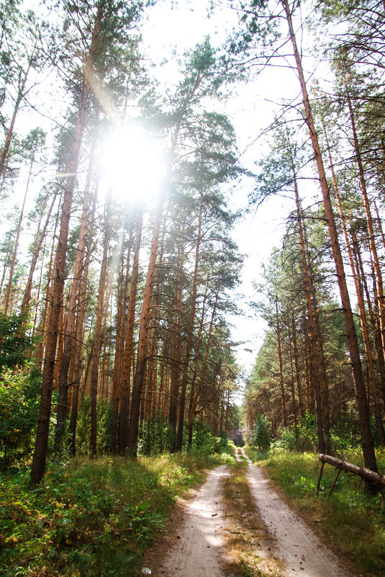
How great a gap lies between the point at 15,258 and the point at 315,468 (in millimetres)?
21533

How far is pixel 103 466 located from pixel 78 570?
462cm

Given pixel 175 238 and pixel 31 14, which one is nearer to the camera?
pixel 31 14

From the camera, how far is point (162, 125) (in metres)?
10.4

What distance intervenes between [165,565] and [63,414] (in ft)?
25.3

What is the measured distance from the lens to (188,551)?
467 cm

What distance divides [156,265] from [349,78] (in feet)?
25.7

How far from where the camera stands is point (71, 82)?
6.72m

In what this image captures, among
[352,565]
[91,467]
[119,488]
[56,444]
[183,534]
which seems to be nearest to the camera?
[352,565]

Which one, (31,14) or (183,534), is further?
(31,14)

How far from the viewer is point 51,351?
5809 millimetres

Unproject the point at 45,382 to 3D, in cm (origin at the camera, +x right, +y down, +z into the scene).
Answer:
(-299, 190, 580)

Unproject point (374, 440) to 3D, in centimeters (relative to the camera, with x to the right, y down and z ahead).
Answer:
(1070, 893, 1677)

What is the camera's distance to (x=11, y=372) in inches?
358

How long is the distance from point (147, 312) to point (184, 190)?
7.29 metres

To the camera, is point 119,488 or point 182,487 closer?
point 119,488

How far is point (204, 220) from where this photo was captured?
15828 millimetres

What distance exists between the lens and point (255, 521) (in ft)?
20.2

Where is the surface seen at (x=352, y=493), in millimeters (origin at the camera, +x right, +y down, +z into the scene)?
(3486, 4456, 6195)

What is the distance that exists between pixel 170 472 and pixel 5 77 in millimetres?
12482

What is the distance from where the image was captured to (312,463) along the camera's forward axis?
10.3m

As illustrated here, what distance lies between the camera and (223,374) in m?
20.0

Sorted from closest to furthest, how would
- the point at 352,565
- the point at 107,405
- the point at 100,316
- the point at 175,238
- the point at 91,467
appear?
the point at 352,565, the point at 91,467, the point at 100,316, the point at 175,238, the point at 107,405
